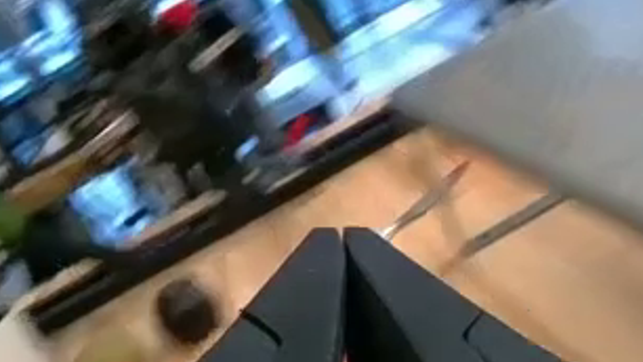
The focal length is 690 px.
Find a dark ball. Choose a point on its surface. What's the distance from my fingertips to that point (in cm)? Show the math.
Where the fingertips would meet: at (357, 266), depth ≈ 10.9 cm
Dark ball: at (188, 308), depth ≈ 57.6 cm
Forward = object depth − fingertip depth = 57.6 − 10.9 = 46.7 cm
Right of the fingertips ≈ -9.6 cm
Down from the fingertips ≈ 11.4 cm
Total distance = √(forward² + right² + down²) = √(46.7² + (-9.6)² + 11.4²) = 49.0 cm
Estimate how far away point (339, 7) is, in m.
3.75
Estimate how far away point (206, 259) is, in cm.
73.9
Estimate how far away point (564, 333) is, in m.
0.39
